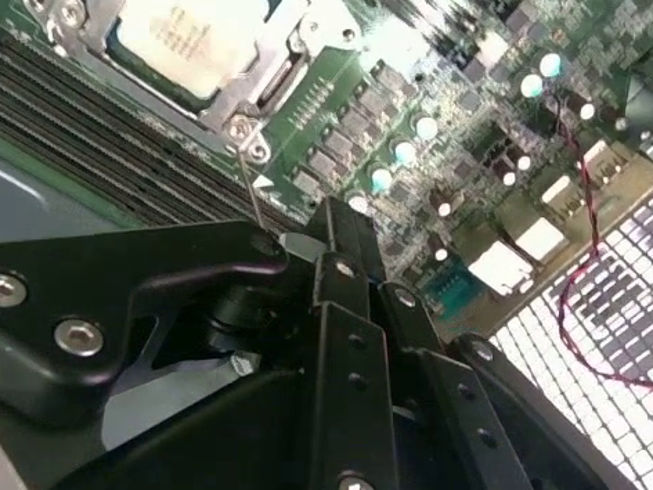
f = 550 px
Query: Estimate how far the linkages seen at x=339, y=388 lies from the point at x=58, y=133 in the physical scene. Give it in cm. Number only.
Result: 18.3
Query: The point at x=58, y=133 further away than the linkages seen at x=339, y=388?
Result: yes
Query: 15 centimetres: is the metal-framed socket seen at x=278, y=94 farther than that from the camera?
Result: yes
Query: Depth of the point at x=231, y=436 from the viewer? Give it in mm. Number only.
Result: 71
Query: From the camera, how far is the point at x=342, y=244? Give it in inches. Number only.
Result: 5.5
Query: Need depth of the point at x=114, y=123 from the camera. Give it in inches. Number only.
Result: 8.4
